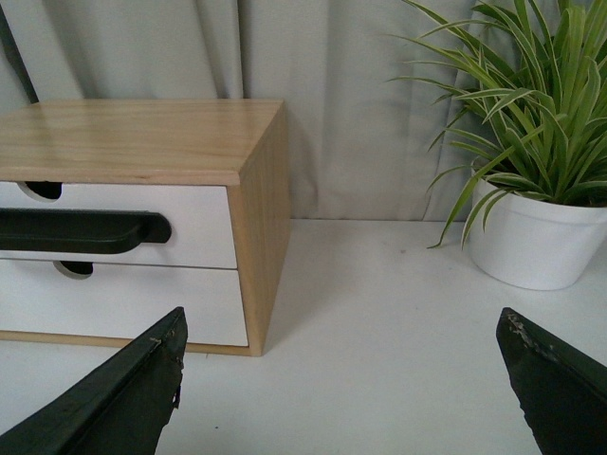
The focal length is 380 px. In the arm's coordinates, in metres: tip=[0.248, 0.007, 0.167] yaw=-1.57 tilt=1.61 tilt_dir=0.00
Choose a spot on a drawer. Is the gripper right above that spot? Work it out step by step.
Drawer: at (196, 212)
Where the gripper would land: below the picture
Offset right in the picture ≈ -0.096 m
Offset up in the picture ≈ 0.200 m
Picture right, in the arm's axes = (cos(yaw), sin(yaw)) = (cos(-1.57), sin(-1.57)) = (0.001, -1.000)
Picture up, in the arm's axes = (-sin(yaw), cos(yaw)) = (1.000, 0.001)
Move = offset right × picture right + offset up × picture up = -0.096 × (0.001, -1.000) + 0.200 × (1.000, 0.001) = (0.200, 0.096) m
Goal = tip + move = (0.248, 0.007) + (0.200, 0.096) = (0.448, 0.103) m
Length of the move = √(0.200² + 0.096²) = 0.222 m
Lined up (within 0.02 m)? 0.222 ≥ 0.02, so no
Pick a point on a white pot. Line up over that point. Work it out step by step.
White pot: at (538, 245)
Where the gripper would land: below the picture
Offset right in the picture ≈ 0.269 m
Offset up in the picture ≈ 0.312 m
Picture right, in the arm's axes = (cos(yaw), sin(yaw)) = (cos(-1.57), sin(-1.57)) = (0.001, -1.000)
Picture up, in the arm's axes = (-sin(yaw), cos(yaw)) = (1.000, 0.001)
Move = offset right × picture right + offset up × picture up = 0.269 × (0.001, -1.000) + 0.312 × (1.000, 0.001) = (0.312, -0.269) m
Goal = tip + move = (0.248, 0.007) + (0.312, -0.269) = (0.560, -0.262) m
Length of the move = √(0.312² + (-0.269)²) = 0.412 m
Lined up before the move (within 0.02 m)? 0.412 ≥ 0.02, so no
